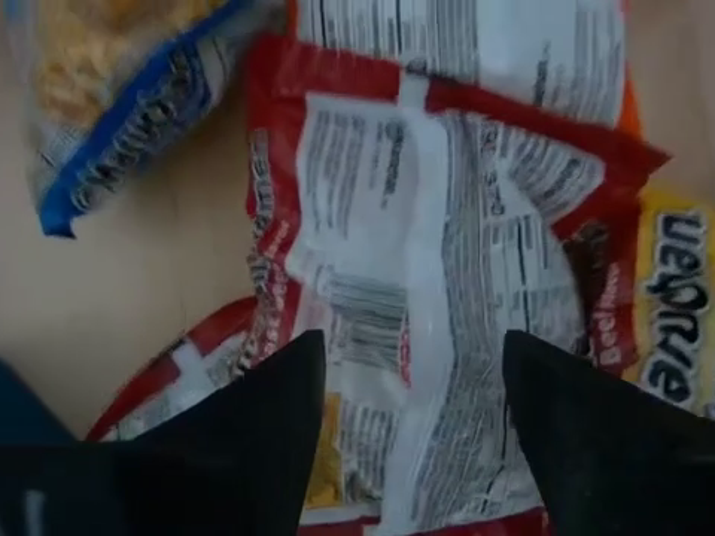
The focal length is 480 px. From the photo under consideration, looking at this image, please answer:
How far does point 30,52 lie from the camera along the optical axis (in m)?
0.134

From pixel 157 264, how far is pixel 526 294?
5.40 inches

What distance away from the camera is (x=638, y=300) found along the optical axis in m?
0.126

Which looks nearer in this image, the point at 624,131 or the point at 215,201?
the point at 624,131

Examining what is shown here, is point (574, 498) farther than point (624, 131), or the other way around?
point (624, 131)

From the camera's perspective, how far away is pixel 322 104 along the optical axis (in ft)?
0.452

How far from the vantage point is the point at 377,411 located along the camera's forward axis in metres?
0.128

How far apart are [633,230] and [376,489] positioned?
0.342 feet

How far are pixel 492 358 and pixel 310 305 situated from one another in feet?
0.164

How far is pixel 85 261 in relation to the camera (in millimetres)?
192

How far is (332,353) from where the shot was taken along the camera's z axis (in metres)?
0.130

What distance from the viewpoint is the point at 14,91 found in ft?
0.653

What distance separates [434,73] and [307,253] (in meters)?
0.062

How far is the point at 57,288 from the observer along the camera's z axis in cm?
19.4

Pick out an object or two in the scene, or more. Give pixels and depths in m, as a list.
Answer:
- red-and-white packet [420, 255]: 0.128 m

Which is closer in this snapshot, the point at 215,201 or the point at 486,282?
the point at 486,282

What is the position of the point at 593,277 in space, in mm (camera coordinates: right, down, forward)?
(69, 3, 137)

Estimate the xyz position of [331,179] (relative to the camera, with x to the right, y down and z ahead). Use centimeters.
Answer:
(-0.7, -2.5, 13.5)
